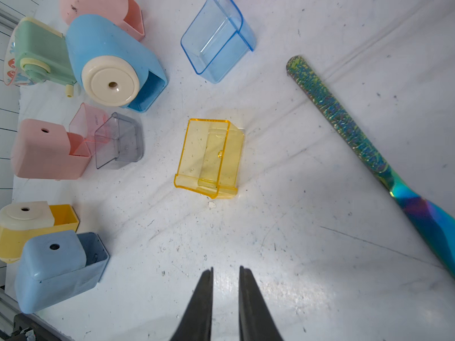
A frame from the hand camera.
### In the image from the wrist camera, what shift lines the gripper up on the grey tray at pixel (118, 141)?
5.0 inches to the left, 0.6 inches up

### You're looking through the wrist camera. How would you move to aim straight at the yellow tray at pixel (209, 156)?
0.8 inches to the left, 0.5 inches up

### Need to align with the blue tray at pixel (218, 39): what's my horizontal and vertical correction?
0.4 inches to the left, 4.5 inches up

### So how far away from us is the yellow tray at pixel (209, 156) in this picture?
7.7 inches

### Please estimate how far the grey tray at pixel (118, 141) lies ahead of the gripper tips along its pointing axis.
5.9 inches

### How far back from the lens is the blue tray at pixel (218, 39)?
8.0 inches

